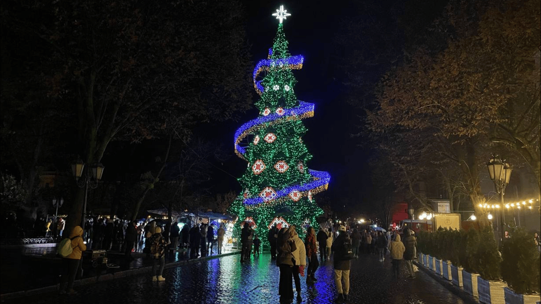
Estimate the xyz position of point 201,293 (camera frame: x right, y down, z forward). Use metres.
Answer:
(-1.75, 3.62, 10.82)

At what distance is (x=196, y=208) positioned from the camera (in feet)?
120

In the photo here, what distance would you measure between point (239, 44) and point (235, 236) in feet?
67.1

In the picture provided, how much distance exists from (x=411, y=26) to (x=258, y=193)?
1715cm

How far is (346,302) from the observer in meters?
9.96

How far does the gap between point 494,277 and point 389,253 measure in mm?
27889

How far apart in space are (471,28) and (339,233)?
9043mm

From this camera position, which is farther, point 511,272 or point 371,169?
point 371,169

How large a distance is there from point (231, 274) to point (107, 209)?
34.6 meters

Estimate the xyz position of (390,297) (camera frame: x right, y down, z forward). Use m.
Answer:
(3.08, 3.74, 10.91)

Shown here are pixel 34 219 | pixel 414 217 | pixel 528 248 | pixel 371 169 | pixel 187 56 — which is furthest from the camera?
pixel 371 169

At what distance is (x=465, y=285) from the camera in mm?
11617

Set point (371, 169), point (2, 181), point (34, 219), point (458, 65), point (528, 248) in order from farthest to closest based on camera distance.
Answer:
point (371, 169), point (34, 219), point (2, 181), point (458, 65), point (528, 248)

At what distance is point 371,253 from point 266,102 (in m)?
14.3

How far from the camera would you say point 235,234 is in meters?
34.0

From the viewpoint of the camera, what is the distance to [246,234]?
2077 centimetres

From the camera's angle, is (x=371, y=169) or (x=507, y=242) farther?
(x=371, y=169)

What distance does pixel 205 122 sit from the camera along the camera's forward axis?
20516 mm

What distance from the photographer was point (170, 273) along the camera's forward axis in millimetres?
15500

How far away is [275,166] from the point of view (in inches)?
1248

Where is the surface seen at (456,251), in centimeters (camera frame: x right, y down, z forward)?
(579, 309, 1321)

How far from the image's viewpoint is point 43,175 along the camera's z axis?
204 ft

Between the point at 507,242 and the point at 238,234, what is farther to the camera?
the point at 238,234
